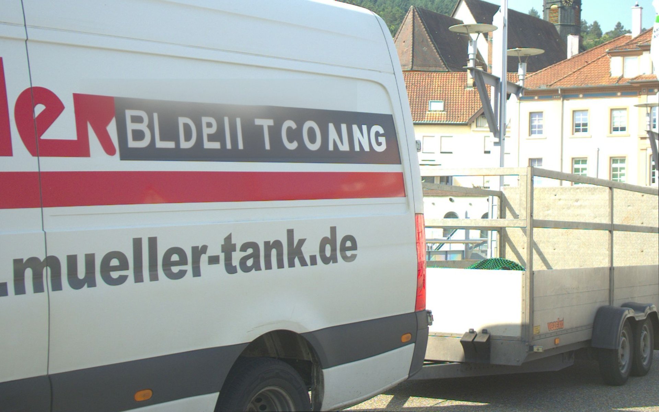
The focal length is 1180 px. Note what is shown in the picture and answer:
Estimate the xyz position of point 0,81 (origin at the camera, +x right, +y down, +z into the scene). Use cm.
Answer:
(-128, -47, 459)

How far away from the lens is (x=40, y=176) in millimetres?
4709

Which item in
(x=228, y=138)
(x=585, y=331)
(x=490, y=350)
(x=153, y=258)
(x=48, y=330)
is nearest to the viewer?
(x=48, y=330)

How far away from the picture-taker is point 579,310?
9.15 metres

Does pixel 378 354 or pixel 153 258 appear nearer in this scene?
pixel 153 258

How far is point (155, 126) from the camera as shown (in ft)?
17.1

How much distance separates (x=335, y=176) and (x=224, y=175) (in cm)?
88

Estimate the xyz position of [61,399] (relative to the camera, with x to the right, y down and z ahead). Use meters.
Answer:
(-1.06, 0.78, 4.68)

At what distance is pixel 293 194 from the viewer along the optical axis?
593cm

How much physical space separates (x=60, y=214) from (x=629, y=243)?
28.8 feet

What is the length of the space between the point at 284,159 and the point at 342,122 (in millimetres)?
585

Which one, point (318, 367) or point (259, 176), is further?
point (318, 367)

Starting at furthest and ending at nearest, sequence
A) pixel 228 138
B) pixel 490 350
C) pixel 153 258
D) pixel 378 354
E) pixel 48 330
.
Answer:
pixel 490 350 > pixel 378 354 > pixel 228 138 > pixel 153 258 > pixel 48 330

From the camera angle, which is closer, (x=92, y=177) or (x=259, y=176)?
(x=92, y=177)

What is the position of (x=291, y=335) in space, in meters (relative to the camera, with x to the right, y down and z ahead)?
(-0.18, 0.66, 5.79)

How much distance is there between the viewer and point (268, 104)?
584 cm

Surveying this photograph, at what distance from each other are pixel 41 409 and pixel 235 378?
44.5 inches

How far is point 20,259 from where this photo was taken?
4587mm

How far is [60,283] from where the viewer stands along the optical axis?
4671 mm

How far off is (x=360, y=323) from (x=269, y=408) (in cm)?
85

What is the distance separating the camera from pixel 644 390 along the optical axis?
9835 mm

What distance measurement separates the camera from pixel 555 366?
9383 mm

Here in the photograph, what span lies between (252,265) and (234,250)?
143 millimetres
